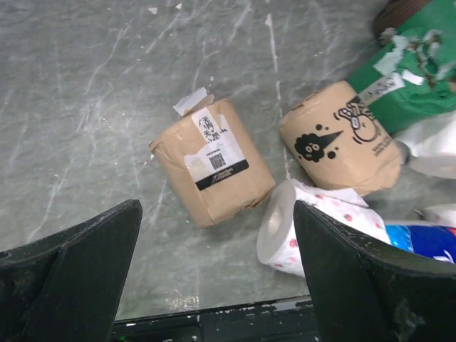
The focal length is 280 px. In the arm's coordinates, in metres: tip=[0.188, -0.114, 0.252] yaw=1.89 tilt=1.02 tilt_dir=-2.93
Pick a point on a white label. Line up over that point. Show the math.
White label: at (221, 159)
Going straight down, the gripper lands at: (205, 210)
Gap right in the picture ~ 0.014 m
Gap up in the picture ~ 0.053 m
Picture right, in the arm's axes = (cos(yaw), sin(yaw)) = (cos(1.89), sin(1.89)) = (-0.314, 0.949)
Picture up, in the arm's axes = (-sin(yaw), cos(yaw)) = (-0.949, -0.314)
Move = gap right * picture right + gap up * picture up = 0.014 * (-0.314, 0.949) + 0.053 * (-0.949, -0.314) = (-0.055, -0.003) m
New position = tip + move = (0.188, -0.114) + (-0.055, -0.003) = (0.133, -0.117) m
Distance to move = sqrt((-0.055)**2 + (-0.003)**2) = 0.055 m
Lined up before moving (within 0.02 m)? 0.055 >= 0.02, so no
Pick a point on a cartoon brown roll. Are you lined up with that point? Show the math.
Cartoon brown roll: at (331, 132)
Going straight down, the gripper lands at: (205, 210)
Gap right in the picture ~ 0.144 m
Gap up in the picture ~ 0.091 m
Picture right, in the arm's axes = (cos(yaw), sin(yaw)) = (cos(1.89), sin(1.89)) = (-0.314, 0.949)
Picture up, in the arm's axes = (-sin(yaw), cos(yaw)) = (-0.949, -0.314)
Move = gap right * picture right + gap up * picture up = 0.144 * (-0.314, 0.949) + 0.091 * (-0.949, -0.314) = (-0.132, 0.108) m
New position = tip + move = (0.188, -0.114) + (-0.132, 0.108) = (0.056, -0.006) m
Distance to move = sqrt((-0.132)**2 + 0.108**2) = 0.171 m
Lined up (within 0.02 m)? 0.171 >= 0.02, so no
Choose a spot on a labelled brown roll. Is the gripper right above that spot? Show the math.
Labelled brown roll: at (396, 12)
Going straight down, the gripper lands at: (205, 210)
Gap right in the picture ~ 0.268 m
Gap up in the picture ~ 0.282 m
Picture right, in the arm's axes = (cos(yaw), sin(yaw)) = (cos(1.89), sin(1.89)) = (-0.314, 0.949)
Picture up, in the arm's axes = (-sin(yaw), cos(yaw)) = (-0.949, -0.314)
Move = gap right * picture right + gap up * picture up = 0.268 * (-0.314, 0.949) + 0.282 * (-0.949, -0.314) = (-0.352, 0.166) m
New position = tip + move = (0.188, -0.114) + (-0.352, 0.166) = (-0.164, 0.052) m
Distance to move = sqrt((-0.352)**2 + 0.166**2) = 0.389 m
Lined up (within 0.02 m)? 0.389 >= 0.02, so no
